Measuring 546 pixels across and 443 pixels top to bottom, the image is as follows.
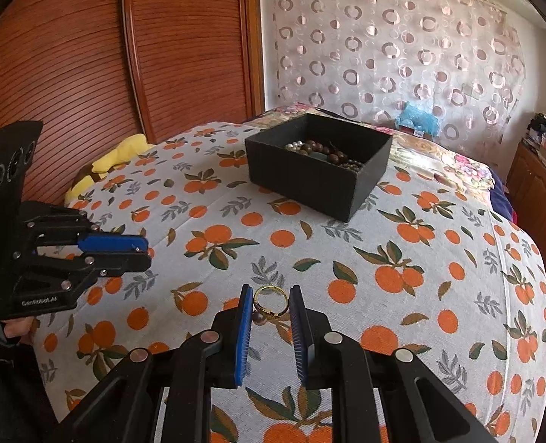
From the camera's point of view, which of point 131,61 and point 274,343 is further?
point 131,61

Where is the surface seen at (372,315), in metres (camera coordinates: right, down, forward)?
(0.071, 0.066, 0.146)

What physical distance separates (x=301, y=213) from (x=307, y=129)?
152 millimetres

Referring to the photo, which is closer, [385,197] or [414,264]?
[414,264]

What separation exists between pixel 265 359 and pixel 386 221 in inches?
6.77

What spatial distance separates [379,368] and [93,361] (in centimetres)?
19.3

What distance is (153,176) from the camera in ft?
1.028

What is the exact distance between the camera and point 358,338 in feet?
0.438

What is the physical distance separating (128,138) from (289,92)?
189.3 centimetres

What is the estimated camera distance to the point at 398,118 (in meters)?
1.640

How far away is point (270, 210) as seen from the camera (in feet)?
0.773

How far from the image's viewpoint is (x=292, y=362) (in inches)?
4.94

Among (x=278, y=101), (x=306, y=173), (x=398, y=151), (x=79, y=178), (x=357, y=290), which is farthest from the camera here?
(x=278, y=101)

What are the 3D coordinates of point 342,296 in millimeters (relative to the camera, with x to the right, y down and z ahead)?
(51, 55, 159)

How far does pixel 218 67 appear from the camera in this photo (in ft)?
3.287

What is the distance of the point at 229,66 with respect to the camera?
1060mm

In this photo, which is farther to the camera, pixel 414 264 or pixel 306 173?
pixel 306 173

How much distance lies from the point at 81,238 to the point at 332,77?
2196mm

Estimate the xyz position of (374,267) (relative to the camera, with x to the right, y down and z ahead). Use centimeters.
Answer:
(8.4, 3.7, 17.6)

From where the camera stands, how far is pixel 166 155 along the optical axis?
0.368m

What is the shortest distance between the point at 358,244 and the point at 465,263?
119 millimetres

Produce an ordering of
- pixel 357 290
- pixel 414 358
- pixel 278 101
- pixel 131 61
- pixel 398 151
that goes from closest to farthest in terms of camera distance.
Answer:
1. pixel 414 358
2. pixel 357 290
3. pixel 131 61
4. pixel 398 151
5. pixel 278 101

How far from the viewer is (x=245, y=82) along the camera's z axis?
3.968 ft
